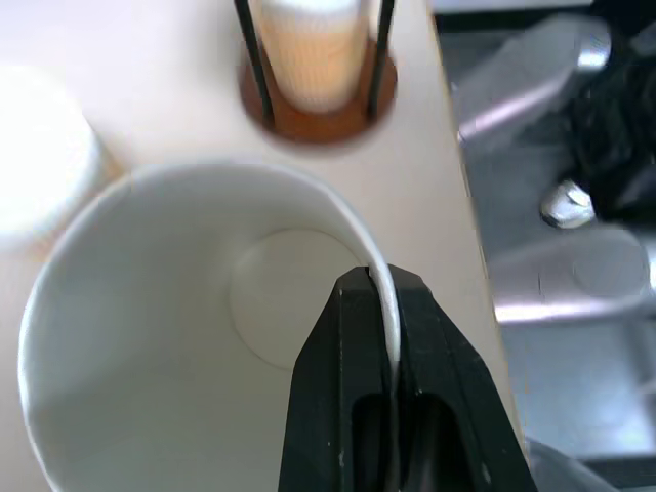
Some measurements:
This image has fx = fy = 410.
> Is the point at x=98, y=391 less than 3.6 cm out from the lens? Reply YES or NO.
NO
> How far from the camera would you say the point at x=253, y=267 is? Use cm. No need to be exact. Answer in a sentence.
From the viewpoint of this photo, the point at x=253, y=267 is 14 cm away.
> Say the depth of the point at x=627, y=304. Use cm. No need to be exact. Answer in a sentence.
Relative to the camera, the point at x=627, y=304 sits at a depth of 37 cm.
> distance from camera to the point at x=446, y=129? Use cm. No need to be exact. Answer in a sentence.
The point at x=446, y=129 is at a depth of 26 cm.
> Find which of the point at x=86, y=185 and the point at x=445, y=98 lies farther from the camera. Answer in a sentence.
When the point at x=86, y=185 and the point at x=445, y=98 are compared by camera distance, the farther is the point at x=445, y=98.
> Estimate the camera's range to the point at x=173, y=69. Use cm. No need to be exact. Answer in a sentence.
Measured from the camera, the point at x=173, y=69 is 27 cm away.
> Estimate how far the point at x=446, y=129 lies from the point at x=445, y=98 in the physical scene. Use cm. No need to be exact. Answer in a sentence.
The distance from the point at x=445, y=98 to the point at x=446, y=129 is 2 cm.
